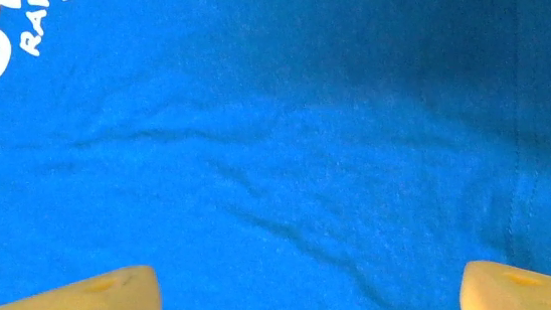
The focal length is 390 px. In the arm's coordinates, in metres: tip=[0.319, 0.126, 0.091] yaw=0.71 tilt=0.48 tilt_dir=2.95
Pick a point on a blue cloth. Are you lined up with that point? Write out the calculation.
Blue cloth: at (303, 144)
Going straight down, the gripper lands at: (364, 203)
Offset right in the image: about -0.027 m
Offset up in the image: about 0.026 m
Image right, in the arm's axes = (cos(yaw), sin(yaw)) = (cos(0.71), sin(0.71)) = (0.758, 0.652)
Image up, in the arm's axes = (-sin(yaw), cos(yaw)) = (-0.652, 0.758)
Move = offset right * image right + offset up * image up = -0.027 * (0.758, 0.652) + 0.026 * (-0.652, 0.758) = (-0.037, 0.002) m
Target = tip + move = (0.319, 0.126) + (-0.037, 0.002) = (0.282, 0.128) m
Length of the move = sqrt((-0.037)^2 + 0.002^2) = 0.037 m
Lined up (within 0.02 m)? 0.037 >= 0.02, so no
